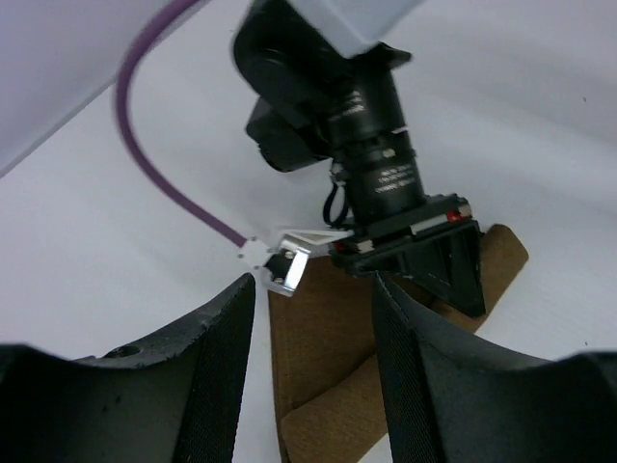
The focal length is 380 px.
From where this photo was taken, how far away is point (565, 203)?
About 0.349 m.

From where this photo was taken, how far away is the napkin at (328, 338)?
About 0.325 m.

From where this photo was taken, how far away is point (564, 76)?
About 0.410 m.

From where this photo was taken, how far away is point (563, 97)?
About 0.398 m.

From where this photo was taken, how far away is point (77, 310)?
About 0.371 m.

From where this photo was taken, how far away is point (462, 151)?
About 0.388 m.

